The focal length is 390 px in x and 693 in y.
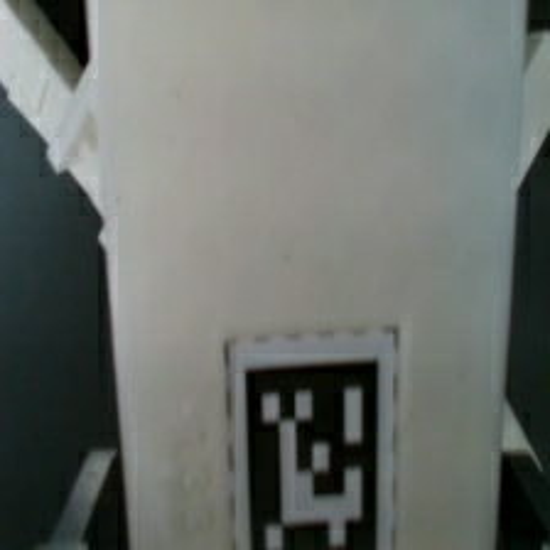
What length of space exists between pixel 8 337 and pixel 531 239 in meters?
0.324

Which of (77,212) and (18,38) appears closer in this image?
(18,38)

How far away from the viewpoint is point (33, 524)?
0.884 ft

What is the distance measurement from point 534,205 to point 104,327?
261mm

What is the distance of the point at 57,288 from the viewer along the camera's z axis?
243mm

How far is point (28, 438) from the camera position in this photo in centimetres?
26.0

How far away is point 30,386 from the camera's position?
0.832 ft

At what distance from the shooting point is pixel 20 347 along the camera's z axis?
9.84 inches

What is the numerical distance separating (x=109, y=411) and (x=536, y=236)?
10.59 inches

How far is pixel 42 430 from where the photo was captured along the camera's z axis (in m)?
0.258

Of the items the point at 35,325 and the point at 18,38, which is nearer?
the point at 18,38

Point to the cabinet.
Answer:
[295, 222]

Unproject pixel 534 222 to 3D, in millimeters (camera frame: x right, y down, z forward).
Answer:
(148, -16, 225)

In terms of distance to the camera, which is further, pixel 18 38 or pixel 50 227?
pixel 50 227

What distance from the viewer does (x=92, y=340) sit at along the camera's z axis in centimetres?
24.6

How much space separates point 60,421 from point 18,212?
0.079 m

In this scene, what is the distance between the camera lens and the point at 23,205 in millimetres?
237

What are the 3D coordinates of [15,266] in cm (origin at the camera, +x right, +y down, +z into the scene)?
(-16.4, -0.1, 24.2)
